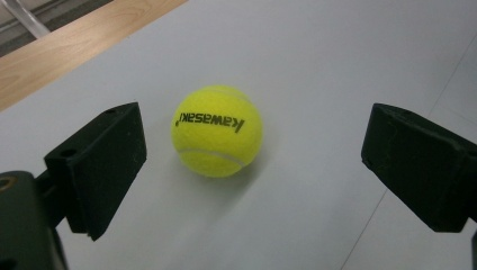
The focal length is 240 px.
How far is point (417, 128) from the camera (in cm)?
7.1
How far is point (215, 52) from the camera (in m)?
0.265
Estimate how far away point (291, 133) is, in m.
0.220
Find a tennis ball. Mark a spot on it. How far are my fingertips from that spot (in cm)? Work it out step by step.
Where the fingertips would meet: at (249, 124), depth ≈ 10.8 cm
Tennis ball: at (216, 125), depth ≈ 15.0 cm
Forward = object depth - fingertip depth = 15.0 - 10.8 = 4.2 cm
Right of the fingertips ≈ -1.8 cm
Down from the fingertips ≈ -0.1 cm
Straight-line distance = √(forward² + right² + down²) = √(4.2² + (-1.8)² + (-0.1)²) = 4.6 cm
